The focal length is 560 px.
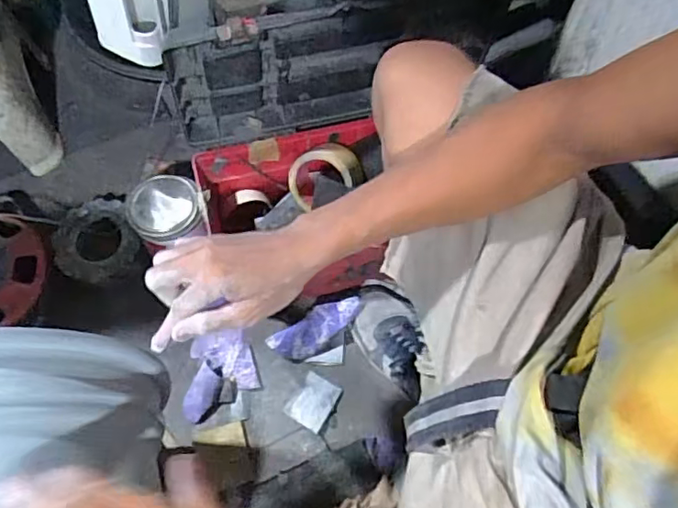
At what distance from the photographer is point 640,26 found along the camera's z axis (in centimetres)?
52.0

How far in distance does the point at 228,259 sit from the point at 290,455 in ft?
1.21

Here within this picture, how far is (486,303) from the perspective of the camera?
1.632 ft

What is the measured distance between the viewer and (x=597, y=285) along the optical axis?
48.1 centimetres

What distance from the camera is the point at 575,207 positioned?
1.654ft

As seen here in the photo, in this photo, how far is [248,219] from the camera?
838 millimetres

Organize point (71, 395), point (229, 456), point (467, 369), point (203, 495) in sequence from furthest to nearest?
point (229, 456), point (467, 369), point (71, 395), point (203, 495)

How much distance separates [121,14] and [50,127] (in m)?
0.40

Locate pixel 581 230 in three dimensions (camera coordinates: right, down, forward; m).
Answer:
(0.200, -0.020, 0.488)

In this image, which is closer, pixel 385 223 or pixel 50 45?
pixel 385 223

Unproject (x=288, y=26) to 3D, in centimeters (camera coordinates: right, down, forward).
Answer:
(-5.7, -25.2, 60.8)

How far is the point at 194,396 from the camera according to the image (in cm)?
75.0

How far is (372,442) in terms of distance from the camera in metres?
0.74

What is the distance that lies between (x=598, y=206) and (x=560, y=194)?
0.04m

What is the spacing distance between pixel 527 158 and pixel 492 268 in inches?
4.24

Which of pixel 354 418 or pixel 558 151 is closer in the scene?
pixel 558 151

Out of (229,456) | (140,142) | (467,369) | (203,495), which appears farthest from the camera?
(140,142)

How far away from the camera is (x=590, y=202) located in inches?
20.12

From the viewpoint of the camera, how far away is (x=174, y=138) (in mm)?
934

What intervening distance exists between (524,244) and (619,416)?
8.44 inches

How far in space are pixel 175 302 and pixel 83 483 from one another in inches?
6.45

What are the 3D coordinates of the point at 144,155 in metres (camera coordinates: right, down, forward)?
(-0.327, -0.166, 0.910)

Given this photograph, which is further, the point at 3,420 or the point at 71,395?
the point at 71,395
